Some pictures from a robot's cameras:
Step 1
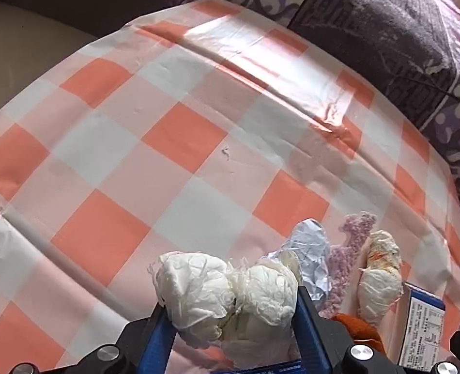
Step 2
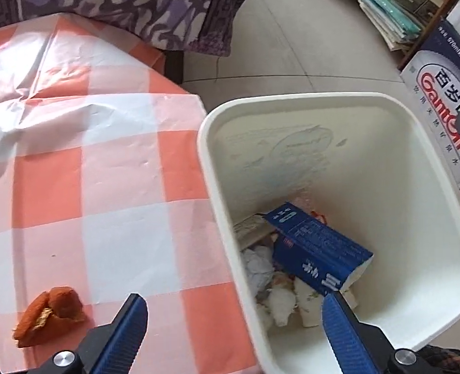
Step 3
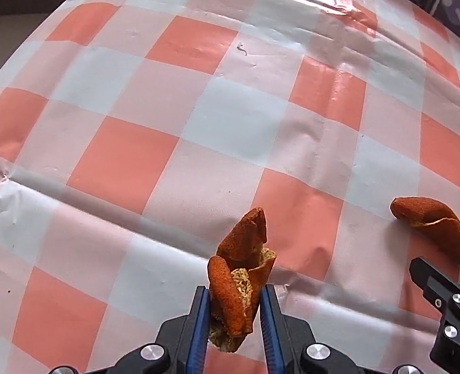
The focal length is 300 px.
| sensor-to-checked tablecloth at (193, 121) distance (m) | 0.19 |
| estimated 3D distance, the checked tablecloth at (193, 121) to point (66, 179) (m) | 0.09 |
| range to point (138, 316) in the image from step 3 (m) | 0.15 |
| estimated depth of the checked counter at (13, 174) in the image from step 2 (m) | 0.18 |
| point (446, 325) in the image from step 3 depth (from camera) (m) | 0.10 |
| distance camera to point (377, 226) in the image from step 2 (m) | 0.34 |
